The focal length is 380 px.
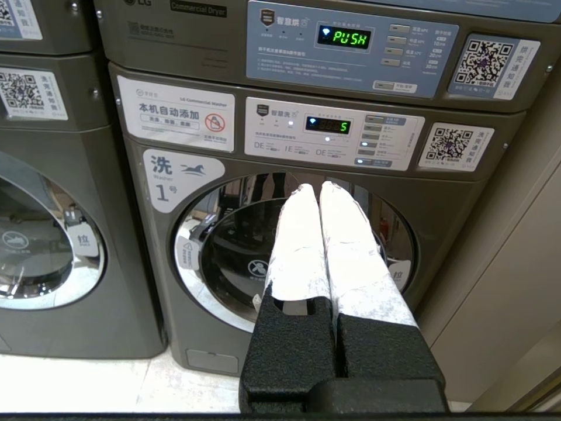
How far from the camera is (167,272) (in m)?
0.90

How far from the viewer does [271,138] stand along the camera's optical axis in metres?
0.62

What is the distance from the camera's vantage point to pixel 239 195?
718mm

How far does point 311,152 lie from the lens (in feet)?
2.09

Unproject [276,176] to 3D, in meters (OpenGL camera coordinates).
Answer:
(-0.006, 0.061, -0.679)

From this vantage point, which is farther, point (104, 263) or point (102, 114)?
point (104, 263)

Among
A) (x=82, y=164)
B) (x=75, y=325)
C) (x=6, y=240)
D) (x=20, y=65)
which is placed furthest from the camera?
(x=75, y=325)

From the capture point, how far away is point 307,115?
591 mm

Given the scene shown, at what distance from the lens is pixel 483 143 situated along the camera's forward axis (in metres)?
0.62

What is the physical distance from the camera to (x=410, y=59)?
0.52 meters

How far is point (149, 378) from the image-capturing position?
1.20 m

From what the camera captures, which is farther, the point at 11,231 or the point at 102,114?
the point at 11,231

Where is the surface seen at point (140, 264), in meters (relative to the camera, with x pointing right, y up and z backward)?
(-0.347, -0.132, -0.951)

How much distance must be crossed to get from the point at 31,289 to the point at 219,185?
63.3 centimetres

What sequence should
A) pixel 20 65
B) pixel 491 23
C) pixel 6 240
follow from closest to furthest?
pixel 491 23, pixel 20 65, pixel 6 240

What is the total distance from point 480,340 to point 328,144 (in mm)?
730

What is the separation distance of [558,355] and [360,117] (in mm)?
396

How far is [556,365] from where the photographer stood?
39.1cm

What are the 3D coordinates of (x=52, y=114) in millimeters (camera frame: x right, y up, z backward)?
(-390, 164, -653)

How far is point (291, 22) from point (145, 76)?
23.5cm

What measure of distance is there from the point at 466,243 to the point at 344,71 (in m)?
0.51

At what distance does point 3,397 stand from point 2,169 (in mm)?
809
